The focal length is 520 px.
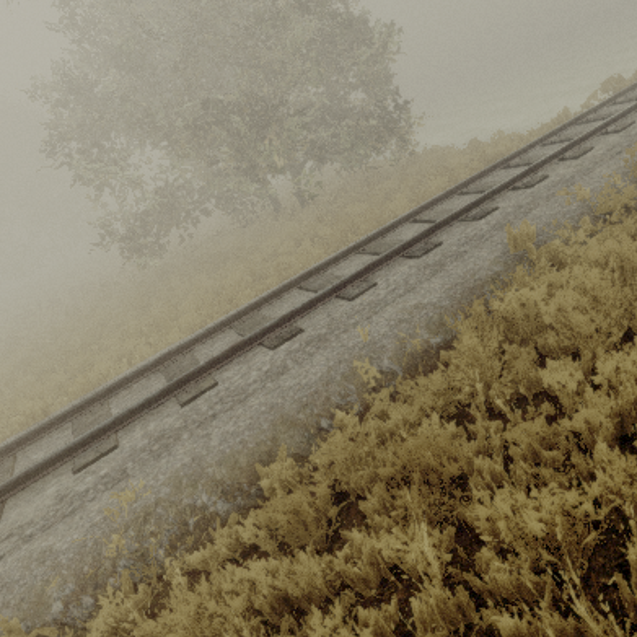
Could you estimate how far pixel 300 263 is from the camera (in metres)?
12.6

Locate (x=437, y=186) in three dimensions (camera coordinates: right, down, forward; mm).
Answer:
(3188, -3536, 13382)

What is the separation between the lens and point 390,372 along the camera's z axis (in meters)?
6.30

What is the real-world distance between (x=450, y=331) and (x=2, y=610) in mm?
5317

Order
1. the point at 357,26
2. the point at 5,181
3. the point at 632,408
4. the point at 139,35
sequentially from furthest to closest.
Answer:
1. the point at 5,181
2. the point at 357,26
3. the point at 139,35
4. the point at 632,408

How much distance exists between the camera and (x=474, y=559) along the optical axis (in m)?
3.98

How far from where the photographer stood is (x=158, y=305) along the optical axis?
16018 millimetres

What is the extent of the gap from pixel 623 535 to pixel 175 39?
1663 cm

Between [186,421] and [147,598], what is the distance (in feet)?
7.37

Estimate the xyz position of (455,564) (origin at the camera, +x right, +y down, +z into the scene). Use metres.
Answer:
(1.04, 1.82, 4.02)

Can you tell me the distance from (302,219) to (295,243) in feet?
8.45

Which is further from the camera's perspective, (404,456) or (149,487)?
(149,487)

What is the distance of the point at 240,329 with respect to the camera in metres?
8.85

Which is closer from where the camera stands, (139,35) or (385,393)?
(385,393)

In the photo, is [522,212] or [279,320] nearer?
[279,320]

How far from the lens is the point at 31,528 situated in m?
6.19

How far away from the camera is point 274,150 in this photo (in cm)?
1491

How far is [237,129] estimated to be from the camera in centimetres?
1499

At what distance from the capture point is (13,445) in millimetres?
8230

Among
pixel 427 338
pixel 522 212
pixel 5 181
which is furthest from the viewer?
pixel 5 181

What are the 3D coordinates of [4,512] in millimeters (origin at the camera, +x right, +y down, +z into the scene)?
(-3637, 2219, 6658)

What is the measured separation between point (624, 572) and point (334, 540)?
234cm

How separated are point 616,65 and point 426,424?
31473mm
